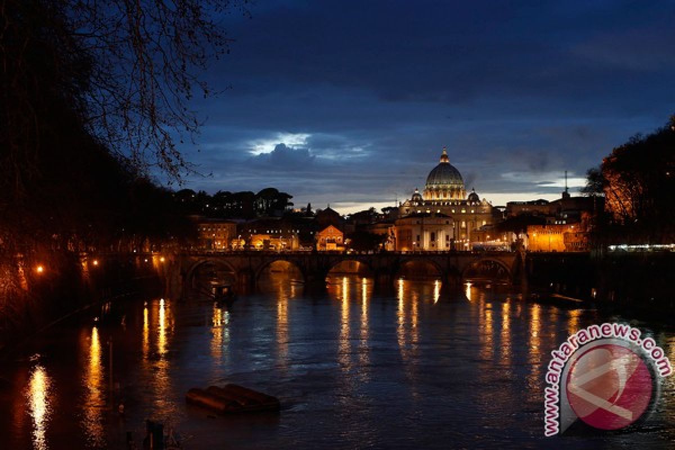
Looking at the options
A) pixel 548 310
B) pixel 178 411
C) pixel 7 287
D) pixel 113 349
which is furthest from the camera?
pixel 548 310

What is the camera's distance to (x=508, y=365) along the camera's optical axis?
4209 cm

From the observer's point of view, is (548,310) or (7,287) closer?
(7,287)

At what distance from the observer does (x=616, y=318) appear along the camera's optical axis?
65938 mm

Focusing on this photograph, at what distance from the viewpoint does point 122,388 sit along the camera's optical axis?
1383 inches

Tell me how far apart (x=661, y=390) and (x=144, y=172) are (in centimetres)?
2834

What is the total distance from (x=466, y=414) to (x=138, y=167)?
2194 cm

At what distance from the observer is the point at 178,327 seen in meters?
61.1

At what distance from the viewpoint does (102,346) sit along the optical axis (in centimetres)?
4916

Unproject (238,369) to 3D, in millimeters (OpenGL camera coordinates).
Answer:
(-4643, -6774, -40875)

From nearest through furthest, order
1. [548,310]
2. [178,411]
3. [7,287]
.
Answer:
[7,287] → [178,411] → [548,310]

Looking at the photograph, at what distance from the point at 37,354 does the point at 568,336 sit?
3151 cm

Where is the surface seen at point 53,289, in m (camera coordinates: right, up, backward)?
(-17.81, -4.07, -54.75)

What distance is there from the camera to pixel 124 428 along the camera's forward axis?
28344mm

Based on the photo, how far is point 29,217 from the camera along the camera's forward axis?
1964 cm

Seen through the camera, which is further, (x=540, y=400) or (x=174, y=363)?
(x=174, y=363)

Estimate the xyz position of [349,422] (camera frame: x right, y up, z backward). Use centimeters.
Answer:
(40, -676, -2995)

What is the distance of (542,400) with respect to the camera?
33594 mm

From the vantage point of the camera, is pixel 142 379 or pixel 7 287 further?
pixel 142 379

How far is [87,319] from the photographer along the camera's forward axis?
64062 millimetres

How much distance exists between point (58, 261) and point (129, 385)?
897cm

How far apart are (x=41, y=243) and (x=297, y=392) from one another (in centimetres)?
1486

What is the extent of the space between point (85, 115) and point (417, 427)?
1856cm
